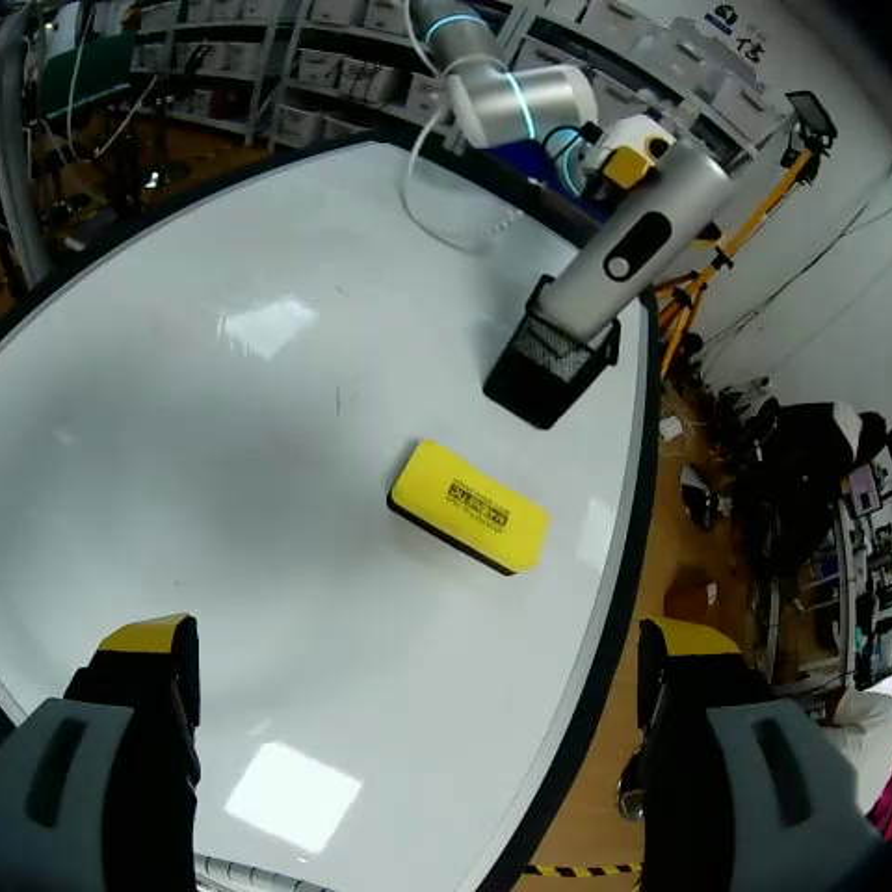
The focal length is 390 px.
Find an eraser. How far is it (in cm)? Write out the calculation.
Location: (469, 508)
Edges: (400, 466), (542, 552)
Apparent size = √((542 - 400)² + (552 - 466)²) = 166 px
Real size ≈ 11.9 cm
Distance = focal length · real size / apparent size = 390 · 11.9 / 166 = 28.0 cm
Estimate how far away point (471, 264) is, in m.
0.430
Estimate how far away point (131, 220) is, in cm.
30.3
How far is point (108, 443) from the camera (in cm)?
21.1
